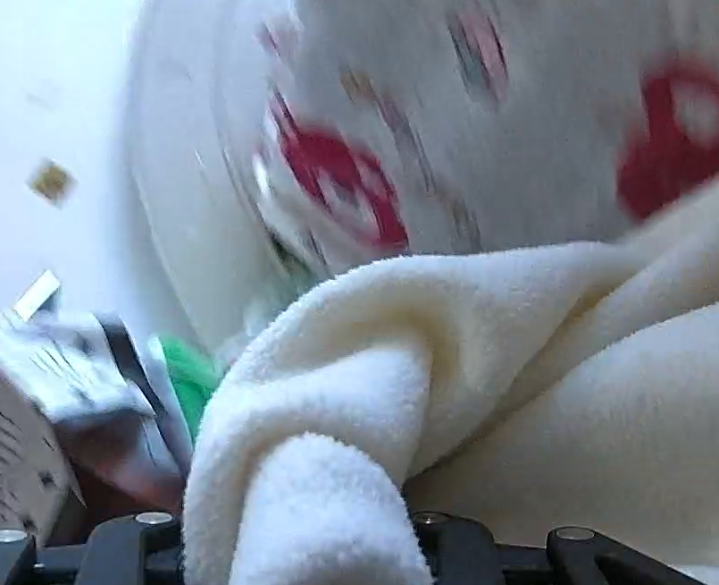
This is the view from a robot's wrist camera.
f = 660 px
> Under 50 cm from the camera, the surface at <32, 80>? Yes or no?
No.
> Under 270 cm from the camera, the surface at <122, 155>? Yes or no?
Yes.
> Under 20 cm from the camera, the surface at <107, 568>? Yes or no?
Yes.
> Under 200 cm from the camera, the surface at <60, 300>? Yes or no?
Yes.
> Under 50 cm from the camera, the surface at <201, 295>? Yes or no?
No.
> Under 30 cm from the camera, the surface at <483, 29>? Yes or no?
No.
